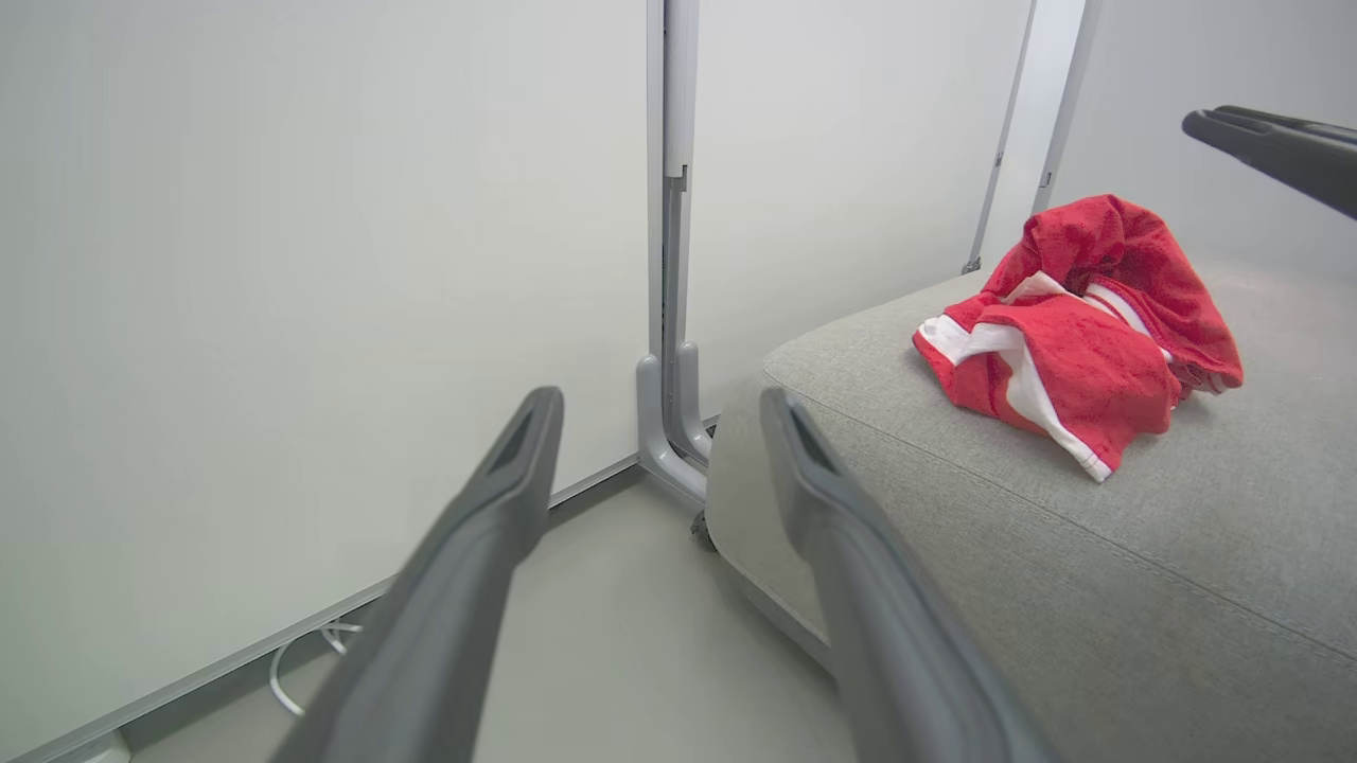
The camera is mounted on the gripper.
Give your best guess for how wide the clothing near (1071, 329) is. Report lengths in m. Just about 0.180 metres.
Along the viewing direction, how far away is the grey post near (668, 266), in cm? Somewhere near 74.9 centimetres.
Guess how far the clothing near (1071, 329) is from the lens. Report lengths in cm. Approximately 35.0 centimetres.
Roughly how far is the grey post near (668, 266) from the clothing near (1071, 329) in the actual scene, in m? roughly 0.504 metres
